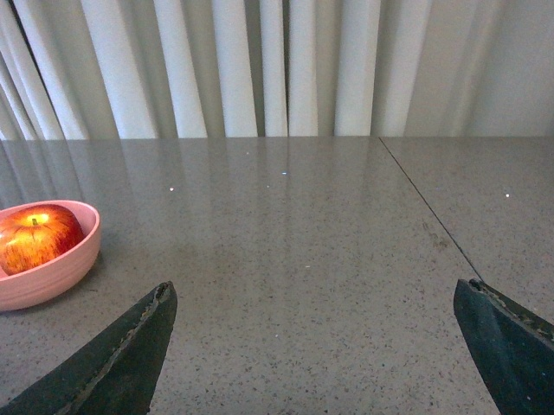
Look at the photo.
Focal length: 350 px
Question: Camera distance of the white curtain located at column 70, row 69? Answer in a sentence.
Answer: It's roughly 67.7 cm from the lens.

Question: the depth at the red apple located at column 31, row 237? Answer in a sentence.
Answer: I'd say 31.3 cm.

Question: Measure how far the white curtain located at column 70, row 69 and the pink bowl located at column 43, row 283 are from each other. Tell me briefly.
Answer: About 55.8 cm, straight-line.

